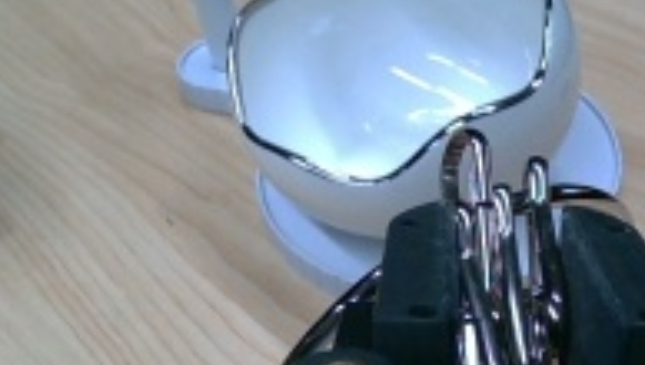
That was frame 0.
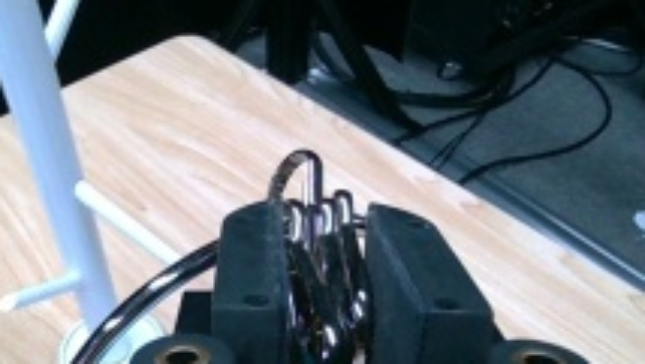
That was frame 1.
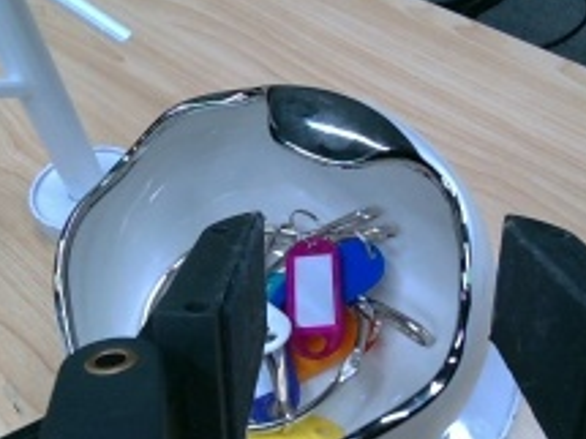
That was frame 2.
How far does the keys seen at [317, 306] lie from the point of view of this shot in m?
The camera sees the keys seen at [317, 306] at a depth of 0.22 meters.
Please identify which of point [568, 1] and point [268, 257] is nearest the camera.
In the depth comparison of point [568, 1] and point [268, 257], the closer one is point [268, 257].
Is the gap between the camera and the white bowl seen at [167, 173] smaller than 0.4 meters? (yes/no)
Yes
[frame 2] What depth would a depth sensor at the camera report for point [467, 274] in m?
The range from the camera to point [467, 274] is 0.15 meters.
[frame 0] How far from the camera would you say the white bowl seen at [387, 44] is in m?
The distance from the camera to the white bowl seen at [387, 44] is 0.28 meters.
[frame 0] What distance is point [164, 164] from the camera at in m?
The range from the camera to point [164, 164] is 0.39 meters.
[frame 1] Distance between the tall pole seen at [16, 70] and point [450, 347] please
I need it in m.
The vector from the tall pole seen at [16, 70] to point [450, 347] has a length of 0.20 meters.
